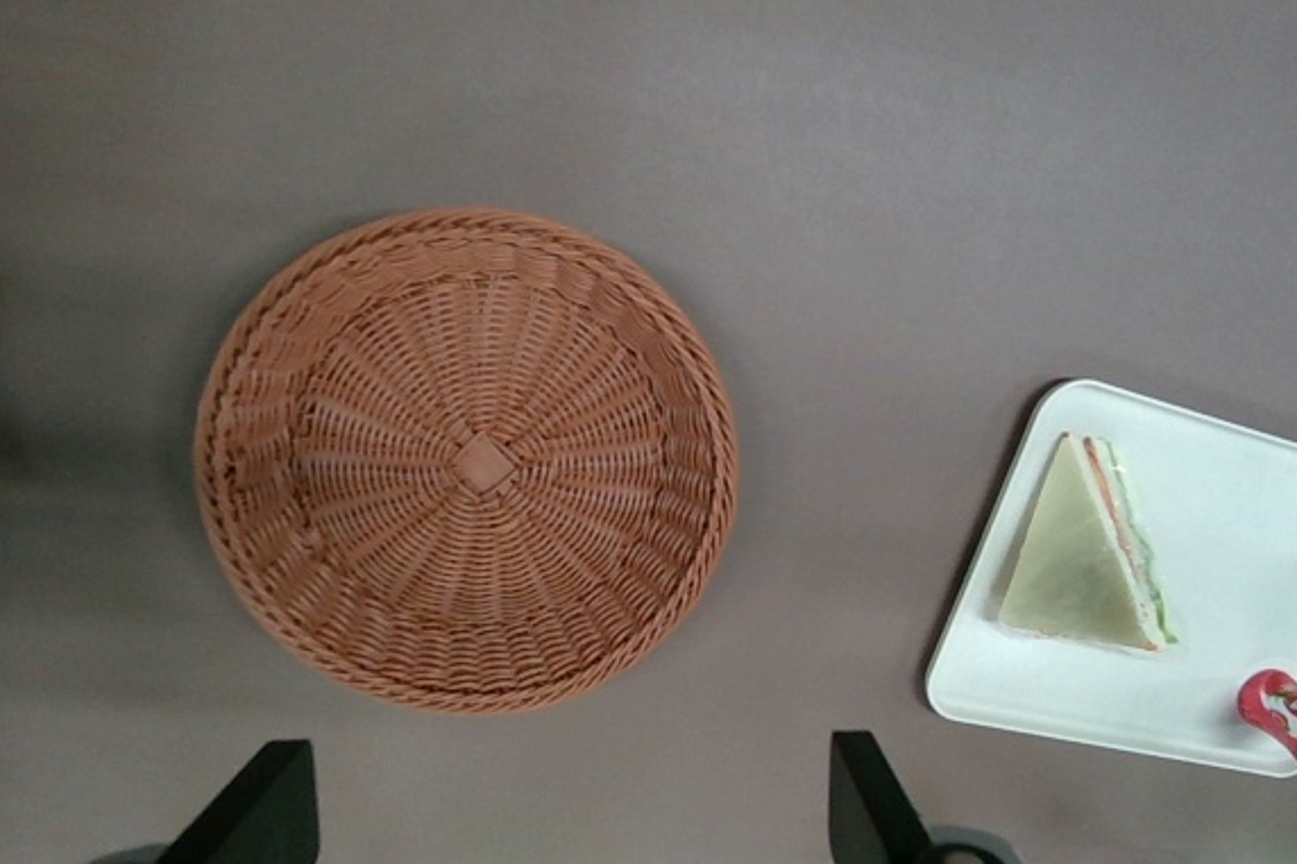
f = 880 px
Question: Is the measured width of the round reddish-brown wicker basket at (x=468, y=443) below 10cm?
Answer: Nope

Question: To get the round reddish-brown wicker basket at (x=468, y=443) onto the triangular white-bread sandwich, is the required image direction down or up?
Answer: down

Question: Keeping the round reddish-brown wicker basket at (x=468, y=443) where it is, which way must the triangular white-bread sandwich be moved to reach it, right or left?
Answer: left

